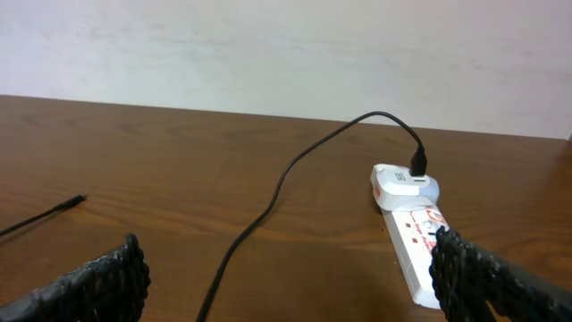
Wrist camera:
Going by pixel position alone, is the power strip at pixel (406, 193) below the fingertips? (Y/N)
N
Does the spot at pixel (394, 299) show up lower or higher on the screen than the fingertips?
Lower
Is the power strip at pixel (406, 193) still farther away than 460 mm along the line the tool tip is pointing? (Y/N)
N
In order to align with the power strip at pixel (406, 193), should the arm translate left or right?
Right
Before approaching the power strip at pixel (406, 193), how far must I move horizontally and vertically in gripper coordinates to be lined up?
Right: 136 mm, down: 98 mm
